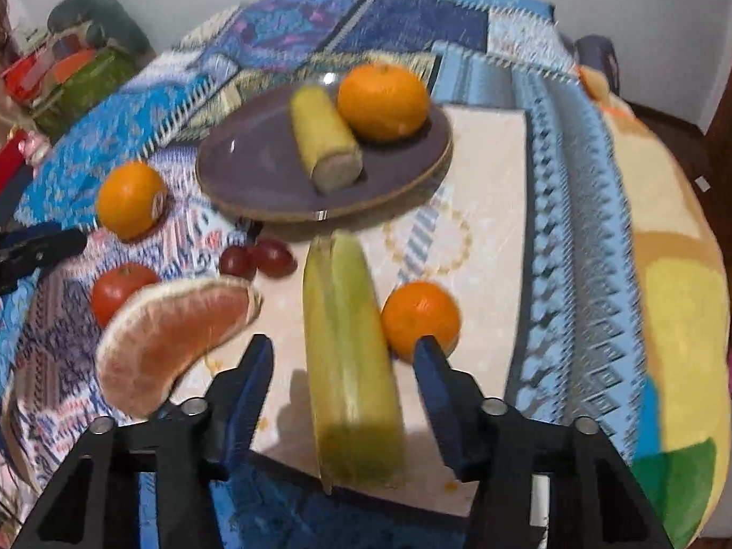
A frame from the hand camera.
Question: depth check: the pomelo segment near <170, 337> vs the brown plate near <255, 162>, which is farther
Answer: I'd go with the brown plate.

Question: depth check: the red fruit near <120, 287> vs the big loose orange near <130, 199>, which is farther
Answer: I'd go with the big loose orange.

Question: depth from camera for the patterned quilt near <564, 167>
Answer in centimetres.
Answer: I'd estimate 19.5cm.

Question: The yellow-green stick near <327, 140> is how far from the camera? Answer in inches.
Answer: Approximately 7.4in.

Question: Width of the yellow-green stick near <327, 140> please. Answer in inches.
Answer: It measures about 1.4in.

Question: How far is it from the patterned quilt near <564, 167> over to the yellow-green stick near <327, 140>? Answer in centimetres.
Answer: About 17.3cm apart.

